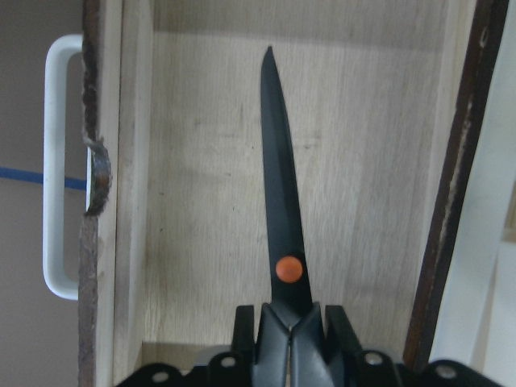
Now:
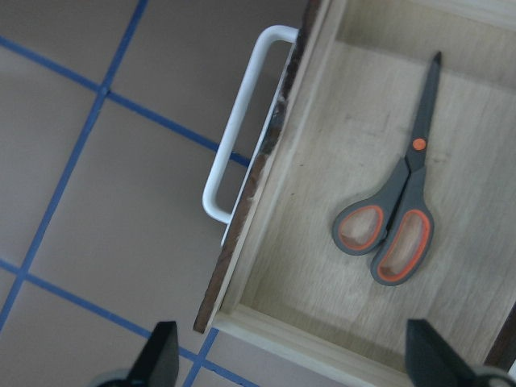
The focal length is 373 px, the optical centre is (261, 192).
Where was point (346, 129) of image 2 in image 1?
[199, 137]
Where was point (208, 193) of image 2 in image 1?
[48, 270]
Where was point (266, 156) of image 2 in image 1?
[95, 218]
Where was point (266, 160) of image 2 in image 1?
[97, 222]
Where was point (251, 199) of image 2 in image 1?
[95, 275]
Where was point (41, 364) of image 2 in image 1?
out of view
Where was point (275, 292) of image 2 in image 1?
[177, 341]
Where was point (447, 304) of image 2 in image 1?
[358, 292]
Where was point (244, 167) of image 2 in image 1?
hidden
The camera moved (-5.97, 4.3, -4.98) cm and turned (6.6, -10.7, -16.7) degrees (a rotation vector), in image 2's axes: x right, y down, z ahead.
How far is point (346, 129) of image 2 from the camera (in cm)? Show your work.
In image 1: (199, 137)
Lens distortion: small
With the camera's turn undone = (199, 137) rotated by (-6.6, 10.7, 16.7) degrees = (280, 175)
Disparity in x = 280 - 346 = -66 px
Pixels from centre = 280 - 261 = 19 px
Depth = (focal length * move right - pixels from centre * move ahead) / disparity = (373 * (-5.97) - 19 * (-4.98)) / (-66) = (-2226.81 - (-94.62)) / (-66) = -2132.19 / (-66) = 32.3 cm
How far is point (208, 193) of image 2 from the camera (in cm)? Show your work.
In image 1: (48, 270)
Lens distortion: small
With the camera's turn undone = (48, 270) rotated by (-6.6, 10.7, 16.7) degrees = (110, 255)
Disparity in x = 110 - 208 = -98 px
Pixels from centre = 110 - 261 = -151 px
Depth = (focal length * move right - pixels from centre * move ahead) / disparity = (373 * (-5.97) - (-151) * (-4.98)) / (-98) = (-2226.81 - 751.98) / (-98) = -2978.79 / (-98) = 30.4 cm
